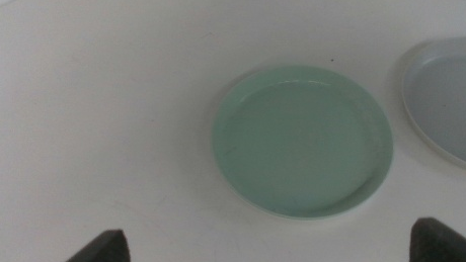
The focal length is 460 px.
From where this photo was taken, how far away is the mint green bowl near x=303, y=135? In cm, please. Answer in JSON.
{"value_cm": 47.1}
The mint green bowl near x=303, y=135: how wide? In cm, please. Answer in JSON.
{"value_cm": 17.9}
